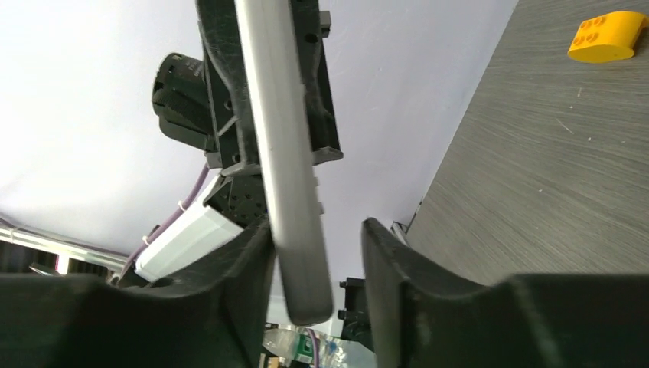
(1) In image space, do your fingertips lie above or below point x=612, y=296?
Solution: above
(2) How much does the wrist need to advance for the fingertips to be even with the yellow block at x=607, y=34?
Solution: 9.3 inches
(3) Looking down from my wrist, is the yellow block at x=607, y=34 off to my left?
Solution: no
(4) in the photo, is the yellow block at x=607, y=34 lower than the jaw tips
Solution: no
